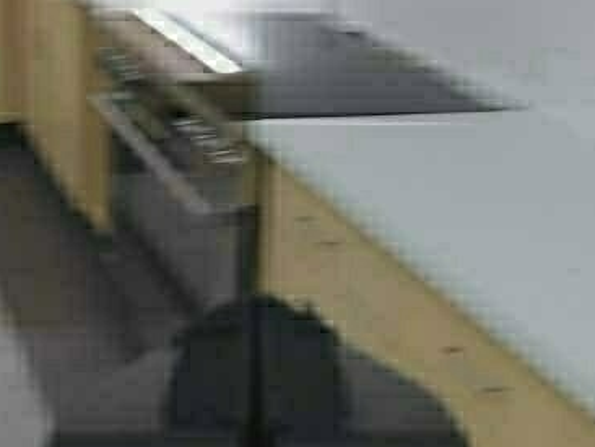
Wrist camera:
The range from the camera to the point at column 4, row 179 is 325.4 centimetres.
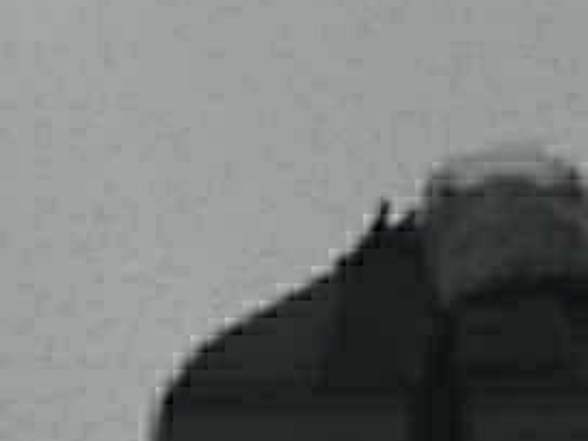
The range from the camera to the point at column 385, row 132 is 75.3 centimetres.
